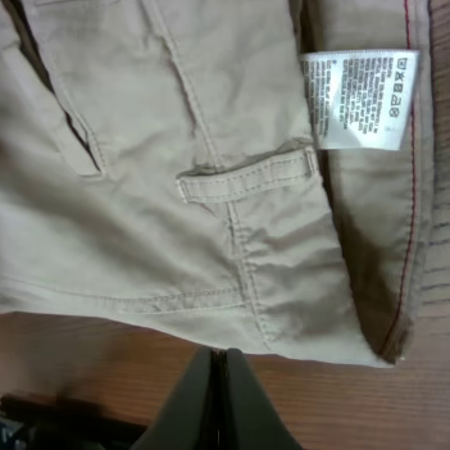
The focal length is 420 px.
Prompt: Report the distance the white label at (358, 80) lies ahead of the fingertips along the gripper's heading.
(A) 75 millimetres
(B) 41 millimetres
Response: (A)

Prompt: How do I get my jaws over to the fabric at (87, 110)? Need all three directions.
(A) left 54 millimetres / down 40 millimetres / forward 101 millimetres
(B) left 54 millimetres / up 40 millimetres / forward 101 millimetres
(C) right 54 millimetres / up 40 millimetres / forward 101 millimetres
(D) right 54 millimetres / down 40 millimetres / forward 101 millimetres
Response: (B)

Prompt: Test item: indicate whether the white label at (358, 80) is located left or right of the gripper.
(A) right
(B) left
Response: (A)

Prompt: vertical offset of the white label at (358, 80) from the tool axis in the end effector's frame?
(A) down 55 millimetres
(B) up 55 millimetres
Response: (B)

